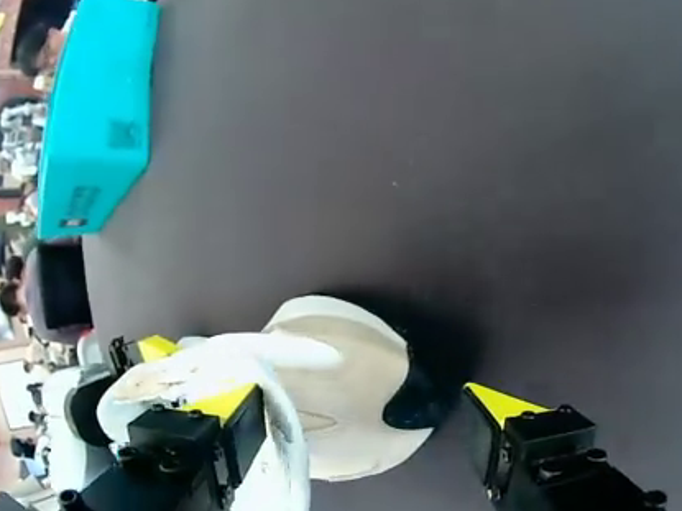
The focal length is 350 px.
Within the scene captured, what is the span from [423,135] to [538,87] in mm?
64

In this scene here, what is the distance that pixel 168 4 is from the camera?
0.378 m

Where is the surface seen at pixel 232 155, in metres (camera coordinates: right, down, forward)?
(-0.090, -0.082, 0.267)

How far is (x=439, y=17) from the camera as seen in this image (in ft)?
0.495

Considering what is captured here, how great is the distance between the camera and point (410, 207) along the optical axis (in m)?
0.174

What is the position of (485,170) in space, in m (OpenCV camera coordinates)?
(0.067, -0.040, 0.148)

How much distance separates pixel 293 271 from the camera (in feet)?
0.756

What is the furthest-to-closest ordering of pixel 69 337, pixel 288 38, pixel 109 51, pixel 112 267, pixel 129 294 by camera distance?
pixel 69 337
pixel 112 267
pixel 129 294
pixel 109 51
pixel 288 38

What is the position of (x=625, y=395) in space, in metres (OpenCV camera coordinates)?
(0.130, 0.064, 0.109)

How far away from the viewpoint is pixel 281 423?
0.106 meters

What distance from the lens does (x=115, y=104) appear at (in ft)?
1.132

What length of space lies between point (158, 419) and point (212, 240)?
238mm

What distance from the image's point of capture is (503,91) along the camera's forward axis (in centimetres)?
13.7

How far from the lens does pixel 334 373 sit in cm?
13.5

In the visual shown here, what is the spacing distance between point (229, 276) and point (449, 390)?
0.641ft

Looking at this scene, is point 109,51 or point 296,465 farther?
point 109,51

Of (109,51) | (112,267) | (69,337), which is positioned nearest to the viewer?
(109,51)

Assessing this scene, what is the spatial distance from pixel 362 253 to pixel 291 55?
0.507 feet

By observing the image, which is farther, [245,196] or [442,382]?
[245,196]

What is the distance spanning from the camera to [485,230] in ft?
0.495

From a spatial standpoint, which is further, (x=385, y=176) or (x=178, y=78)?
(x=178, y=78)

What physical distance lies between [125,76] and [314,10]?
1.050 ft

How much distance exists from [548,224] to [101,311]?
2.711ft
